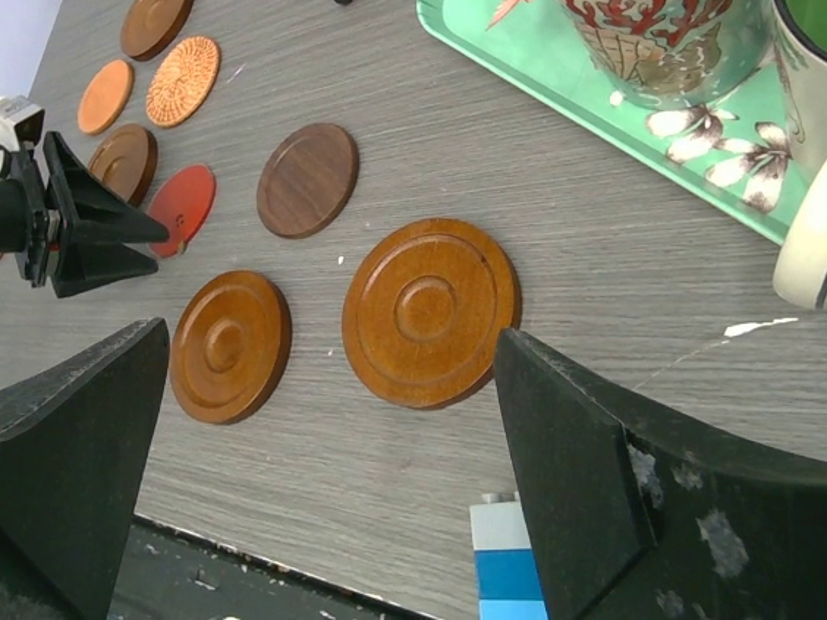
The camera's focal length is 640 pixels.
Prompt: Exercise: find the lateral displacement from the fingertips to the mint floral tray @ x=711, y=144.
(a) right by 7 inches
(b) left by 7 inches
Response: a

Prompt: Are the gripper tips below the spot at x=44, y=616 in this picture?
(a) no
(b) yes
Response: a

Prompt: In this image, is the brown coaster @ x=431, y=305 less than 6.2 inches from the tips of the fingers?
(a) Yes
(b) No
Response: b

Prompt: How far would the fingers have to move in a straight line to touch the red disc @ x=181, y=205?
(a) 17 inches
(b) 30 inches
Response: a

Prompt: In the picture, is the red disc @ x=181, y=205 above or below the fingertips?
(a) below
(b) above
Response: b

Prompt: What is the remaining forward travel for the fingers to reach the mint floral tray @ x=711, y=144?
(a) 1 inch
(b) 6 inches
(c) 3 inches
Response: b

